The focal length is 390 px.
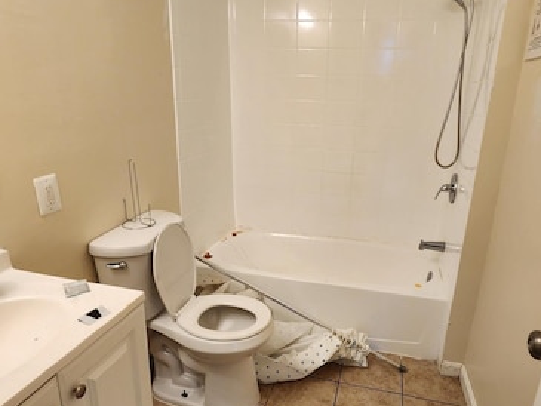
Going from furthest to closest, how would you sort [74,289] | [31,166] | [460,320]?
1. [460,320]
2. [31,166]
3. [74,289]

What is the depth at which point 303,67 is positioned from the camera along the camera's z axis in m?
2.52

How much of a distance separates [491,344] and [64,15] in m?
1.92

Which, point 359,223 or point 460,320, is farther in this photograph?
point 359,223

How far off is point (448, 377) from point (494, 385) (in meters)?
0.54

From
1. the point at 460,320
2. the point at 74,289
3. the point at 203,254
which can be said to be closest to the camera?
the point at 74,289

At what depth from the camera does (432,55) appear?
229 centimetres

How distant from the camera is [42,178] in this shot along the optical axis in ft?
4.12

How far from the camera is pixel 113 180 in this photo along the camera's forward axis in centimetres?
158

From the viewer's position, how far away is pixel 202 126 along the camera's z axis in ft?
7.54

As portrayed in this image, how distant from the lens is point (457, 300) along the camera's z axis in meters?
1.78

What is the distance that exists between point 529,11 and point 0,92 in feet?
5.72

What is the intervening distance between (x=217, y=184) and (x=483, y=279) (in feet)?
5.37

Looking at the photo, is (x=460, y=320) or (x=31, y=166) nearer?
(x=31, y=166)

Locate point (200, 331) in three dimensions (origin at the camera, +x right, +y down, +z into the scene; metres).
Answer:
(-0.27, 0.51, 1.55)

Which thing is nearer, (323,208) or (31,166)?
(31,166)

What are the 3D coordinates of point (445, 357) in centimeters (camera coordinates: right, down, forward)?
(87, 77, 189)

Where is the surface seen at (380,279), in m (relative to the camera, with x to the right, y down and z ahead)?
(0.73, 0.51, 2.54)

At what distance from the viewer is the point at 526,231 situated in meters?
1.24

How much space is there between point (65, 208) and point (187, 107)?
944mm

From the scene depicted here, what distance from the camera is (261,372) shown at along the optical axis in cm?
182

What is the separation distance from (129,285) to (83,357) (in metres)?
0.67

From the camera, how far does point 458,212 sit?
1967 millimetres
